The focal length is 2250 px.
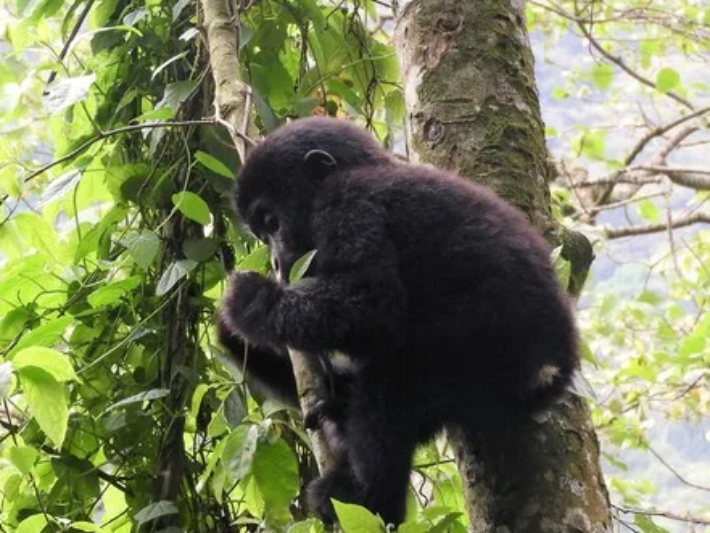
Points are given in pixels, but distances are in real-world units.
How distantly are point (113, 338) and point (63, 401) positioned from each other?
142cm

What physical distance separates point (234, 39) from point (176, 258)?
81 cm

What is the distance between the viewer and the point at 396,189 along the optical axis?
501 cm

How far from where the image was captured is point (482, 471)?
4216mm

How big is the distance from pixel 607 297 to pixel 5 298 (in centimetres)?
621

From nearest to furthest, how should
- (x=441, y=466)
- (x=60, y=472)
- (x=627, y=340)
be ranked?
(x=60, y=472)
(x=441, y=466)
(x=627, y=340)

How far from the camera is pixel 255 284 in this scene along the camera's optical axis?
5.06 meters

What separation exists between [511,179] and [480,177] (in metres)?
0.07

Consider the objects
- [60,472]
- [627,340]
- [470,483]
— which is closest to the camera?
[470,483]

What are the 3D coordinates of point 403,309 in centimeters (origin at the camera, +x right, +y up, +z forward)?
(11, -9, 490)

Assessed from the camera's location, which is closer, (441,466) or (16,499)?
(16,499)

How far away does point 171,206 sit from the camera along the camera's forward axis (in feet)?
18.9

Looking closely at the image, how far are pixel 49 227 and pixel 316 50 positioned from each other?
4.87 feet

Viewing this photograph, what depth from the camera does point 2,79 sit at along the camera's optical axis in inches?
273

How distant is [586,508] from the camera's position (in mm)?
4008

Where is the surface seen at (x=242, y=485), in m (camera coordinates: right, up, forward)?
(-0.24, -0.47, 4.78)

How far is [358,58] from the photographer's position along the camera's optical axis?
21.7 feet

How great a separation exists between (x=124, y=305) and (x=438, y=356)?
3.08 feet

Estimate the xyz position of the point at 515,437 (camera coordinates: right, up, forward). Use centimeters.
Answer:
(30, -32, 420)

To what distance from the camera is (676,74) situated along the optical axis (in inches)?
458

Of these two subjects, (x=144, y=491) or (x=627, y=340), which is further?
(x=627, y=340)

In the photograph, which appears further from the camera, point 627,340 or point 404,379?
point 627,340

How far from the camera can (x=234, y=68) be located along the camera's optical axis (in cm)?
492
